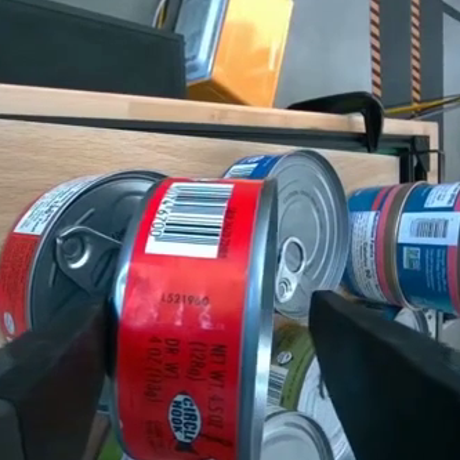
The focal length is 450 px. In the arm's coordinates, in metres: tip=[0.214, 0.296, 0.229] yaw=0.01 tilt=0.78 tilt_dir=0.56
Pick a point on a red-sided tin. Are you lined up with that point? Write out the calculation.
Red-sided tin: pixel (188, 323)
Going straight down, the gripper lands at: (212, 308)
Error right in the image ≈ -0.014 m
Error up in the image ≈ -0.001 m
Image right, in the arm's axes = (cos(yaw), sin(yaw)) = (cos(0.01), sin(0.01)) = (1.000, 0.010)
Image up, in the arm's axes = (-sin(yaw), cos(yaw)) = (-0.010, 1.000)
Move = error right × image right + error up × image up = -0.014 × (1.000, 0.010) + (-0.001) × (-0.010, 1.000) = (-0.014, -0.001) m
Target = tip + move = (0.214, 0.296) + (-0.014, -0.001) = (0.200, 0.295) m
Length of the move = √((-0.014)² + (-0.001)²) = 0.014 m
Lined up (within 0.02 m)? 0.014 < 0.02, so yes
